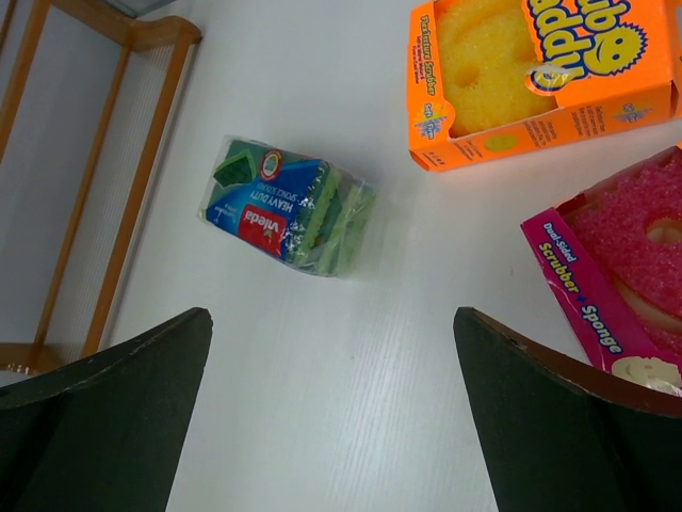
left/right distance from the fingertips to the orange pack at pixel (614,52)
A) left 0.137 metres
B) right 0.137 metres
B
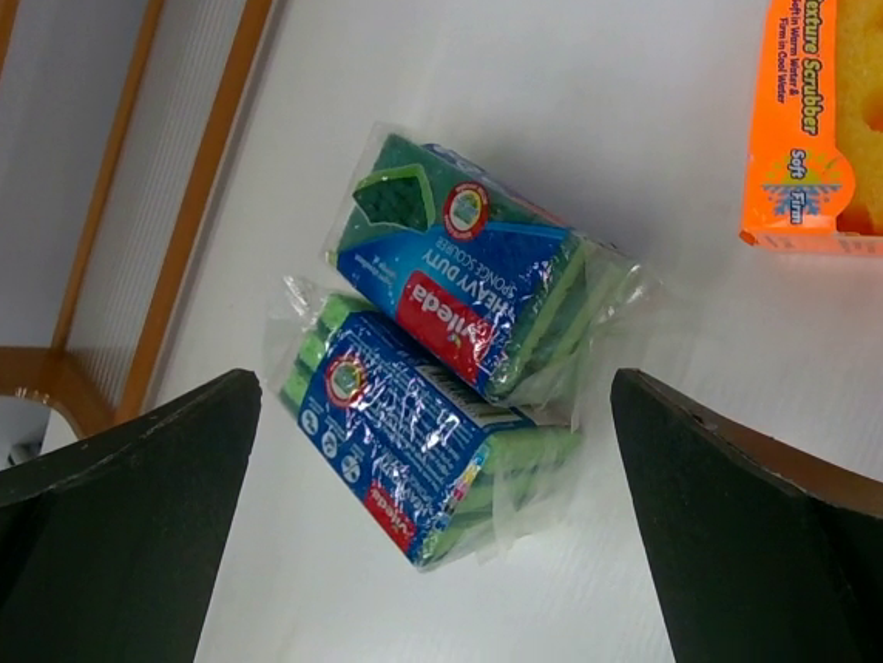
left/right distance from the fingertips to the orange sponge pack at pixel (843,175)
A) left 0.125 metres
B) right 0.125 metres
B
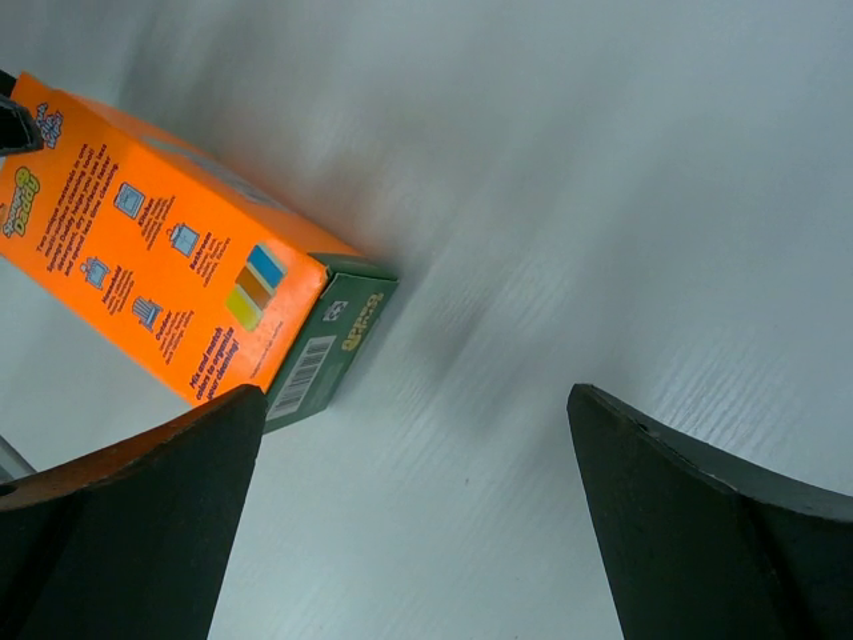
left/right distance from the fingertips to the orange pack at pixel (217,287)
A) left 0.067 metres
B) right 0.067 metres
A
